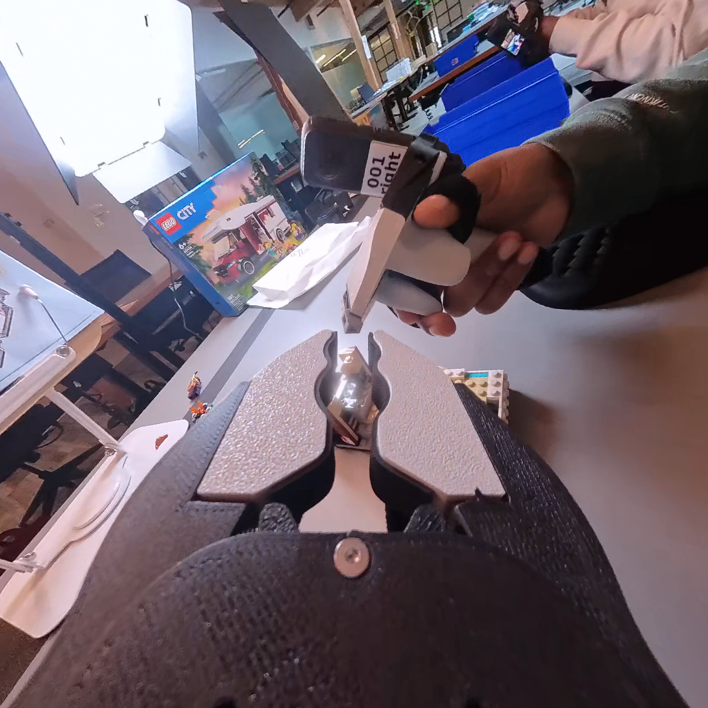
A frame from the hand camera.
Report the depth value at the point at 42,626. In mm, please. 271
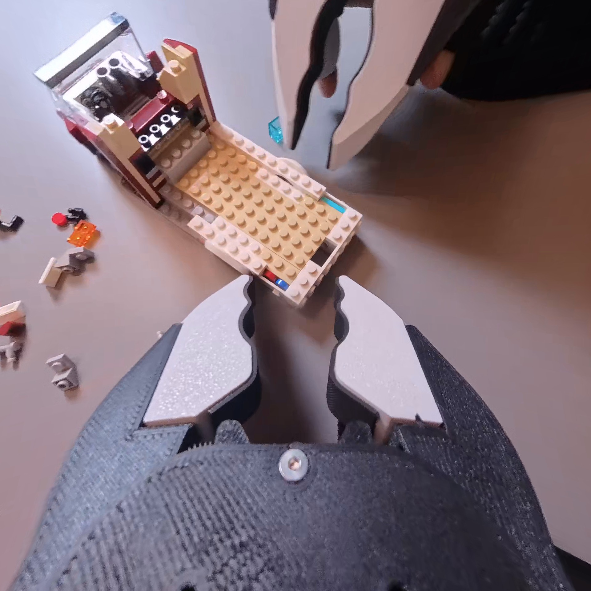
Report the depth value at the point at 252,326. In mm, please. 109
